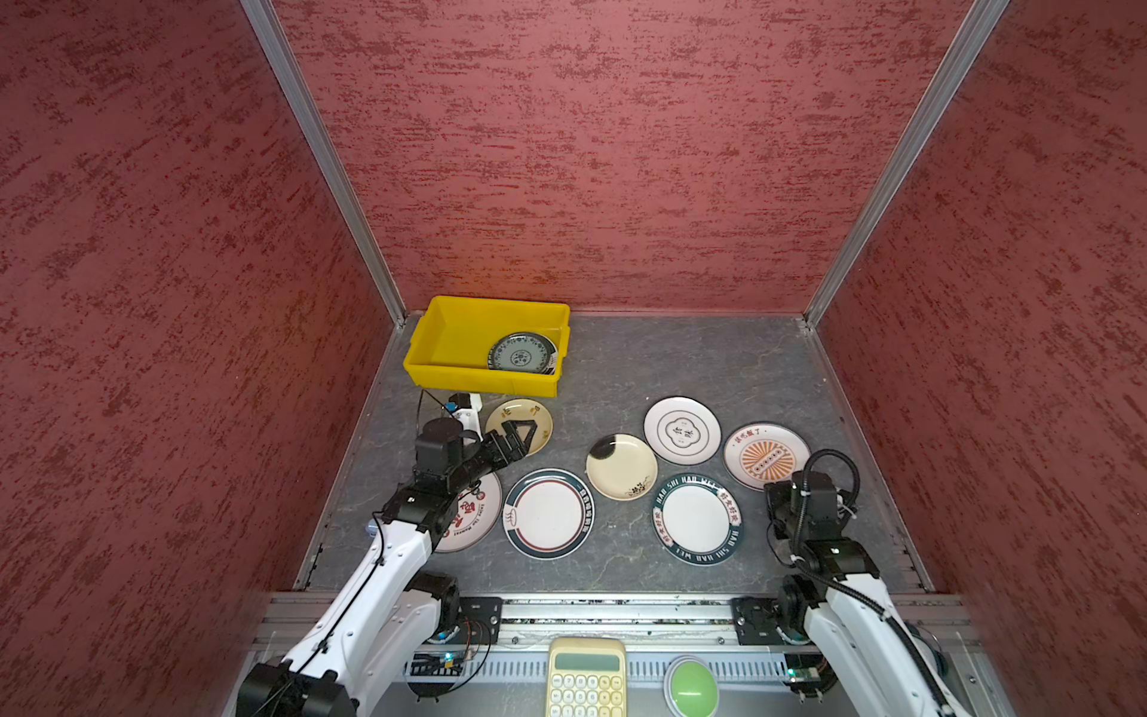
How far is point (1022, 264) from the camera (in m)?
0.681
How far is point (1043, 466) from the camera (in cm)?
64.1
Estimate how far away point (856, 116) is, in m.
0.872
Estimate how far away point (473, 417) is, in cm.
74.2
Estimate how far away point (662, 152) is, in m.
0.913
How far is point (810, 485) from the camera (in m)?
0.653
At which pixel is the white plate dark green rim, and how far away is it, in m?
(551, 366), 1.105 m
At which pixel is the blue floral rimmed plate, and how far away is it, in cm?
(512, 352), 113.8 cm
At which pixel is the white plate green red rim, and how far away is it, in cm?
(549, 514), 86.9 cm
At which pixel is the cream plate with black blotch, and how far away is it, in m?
(619, 467), 0.938 m
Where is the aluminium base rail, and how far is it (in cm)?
(649, 633), 74.3 cm
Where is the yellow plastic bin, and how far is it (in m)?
(453, 339), 1.183 m
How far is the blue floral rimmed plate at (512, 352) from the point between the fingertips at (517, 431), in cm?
35.9
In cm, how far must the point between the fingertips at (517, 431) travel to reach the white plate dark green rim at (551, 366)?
31.0
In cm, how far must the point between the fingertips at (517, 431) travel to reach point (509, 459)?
10.6
